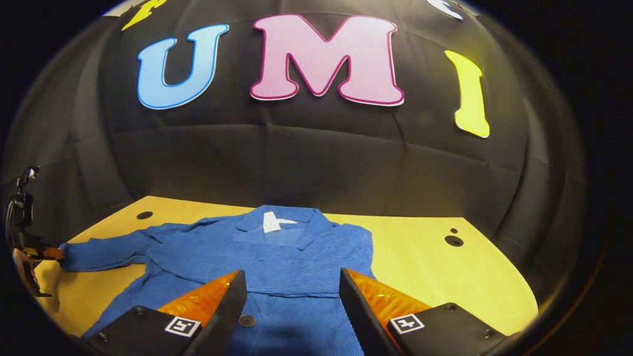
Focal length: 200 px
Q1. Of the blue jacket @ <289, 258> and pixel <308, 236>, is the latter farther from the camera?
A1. yes

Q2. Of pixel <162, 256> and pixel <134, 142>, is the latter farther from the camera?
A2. yes

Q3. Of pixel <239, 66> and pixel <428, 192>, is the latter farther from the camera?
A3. yes

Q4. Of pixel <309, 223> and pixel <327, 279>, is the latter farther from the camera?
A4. no

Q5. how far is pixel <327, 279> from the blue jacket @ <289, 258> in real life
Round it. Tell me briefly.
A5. 9 cm

